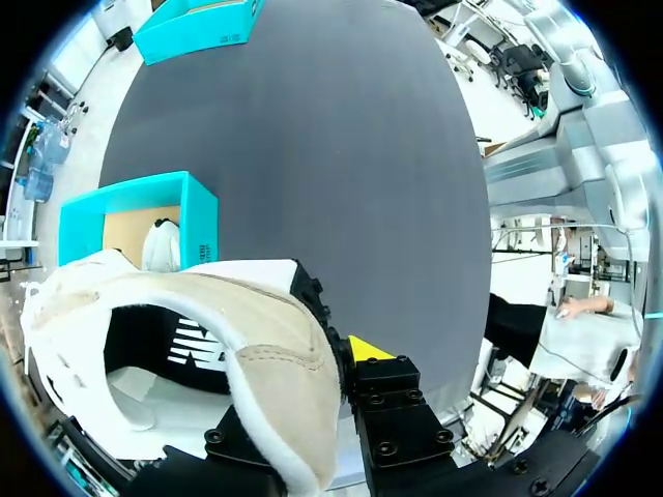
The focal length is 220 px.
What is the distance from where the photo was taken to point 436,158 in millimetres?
440

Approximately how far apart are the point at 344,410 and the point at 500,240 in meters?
1.833

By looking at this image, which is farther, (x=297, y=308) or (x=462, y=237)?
(x=462, y=237)

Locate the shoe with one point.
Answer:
(208, 331)

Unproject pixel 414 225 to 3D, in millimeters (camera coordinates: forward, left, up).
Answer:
(425, -174, 59)

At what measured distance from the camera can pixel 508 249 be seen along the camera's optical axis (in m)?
1.494

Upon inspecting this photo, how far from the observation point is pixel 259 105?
0.342m

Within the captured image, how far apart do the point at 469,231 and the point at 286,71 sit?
1.887ft

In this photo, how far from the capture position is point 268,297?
0.280 feet

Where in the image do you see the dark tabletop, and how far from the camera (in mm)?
(342, 155), 384 mm

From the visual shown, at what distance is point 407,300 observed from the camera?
42.5 cm

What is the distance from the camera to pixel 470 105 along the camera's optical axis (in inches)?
48.62

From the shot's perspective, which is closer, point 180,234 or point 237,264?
point 237,264

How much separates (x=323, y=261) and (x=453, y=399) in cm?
60.0

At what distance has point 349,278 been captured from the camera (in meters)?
0.393

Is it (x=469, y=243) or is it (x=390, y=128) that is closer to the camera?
(x=390, y=128)

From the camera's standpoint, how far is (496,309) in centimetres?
93.3

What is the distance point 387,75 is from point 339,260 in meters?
0.491

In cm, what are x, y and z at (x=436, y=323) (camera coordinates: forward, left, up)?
(44.9, -24.8, -16.2)
